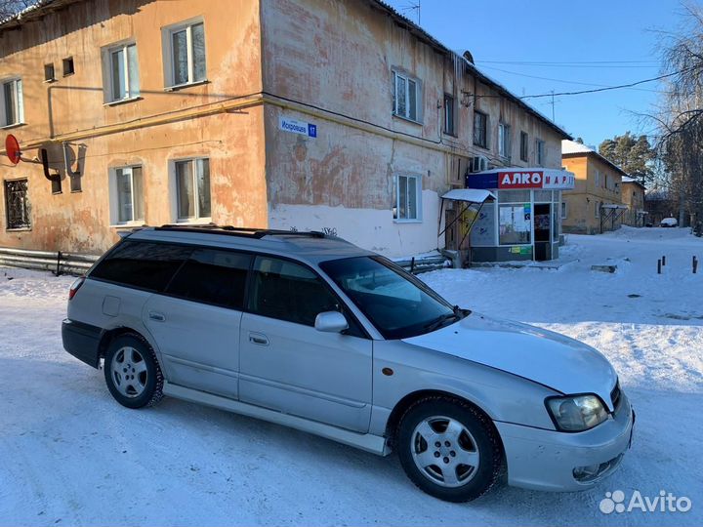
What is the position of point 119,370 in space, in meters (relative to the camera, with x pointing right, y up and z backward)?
(-2.08, -0.96, -4.65)

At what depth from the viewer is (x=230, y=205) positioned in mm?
10672

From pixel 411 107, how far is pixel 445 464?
13.3 meters

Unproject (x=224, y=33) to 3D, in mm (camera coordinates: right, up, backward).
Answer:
(-2586, 4667, -10508)

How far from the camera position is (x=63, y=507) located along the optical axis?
10.2 feet

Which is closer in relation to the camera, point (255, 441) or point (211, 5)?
point (255, 441)

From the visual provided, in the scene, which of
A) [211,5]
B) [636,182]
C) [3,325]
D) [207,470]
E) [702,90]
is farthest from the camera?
[636,182]

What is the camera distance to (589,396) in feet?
10.4

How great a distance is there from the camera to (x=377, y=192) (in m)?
13.4

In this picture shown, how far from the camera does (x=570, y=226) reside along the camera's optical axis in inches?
1683

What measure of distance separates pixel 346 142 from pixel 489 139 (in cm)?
985

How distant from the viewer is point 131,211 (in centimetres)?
1278

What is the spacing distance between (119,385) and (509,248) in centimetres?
1569

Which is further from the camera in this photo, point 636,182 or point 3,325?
point 636,182

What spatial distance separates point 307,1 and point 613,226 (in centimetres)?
4903

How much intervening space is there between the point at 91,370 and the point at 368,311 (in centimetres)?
363

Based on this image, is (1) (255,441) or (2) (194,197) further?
(2) (194,197)

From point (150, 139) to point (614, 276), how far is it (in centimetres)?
1291

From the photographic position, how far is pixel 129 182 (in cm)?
1269

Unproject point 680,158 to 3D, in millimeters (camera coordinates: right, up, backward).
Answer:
(8205, 2621, -12930)

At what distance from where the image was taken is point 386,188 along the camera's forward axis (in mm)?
13766

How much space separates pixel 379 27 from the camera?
43.5ft

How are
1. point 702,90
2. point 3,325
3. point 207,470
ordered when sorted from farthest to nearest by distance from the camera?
point 702,90, point 3,325, point 207,470
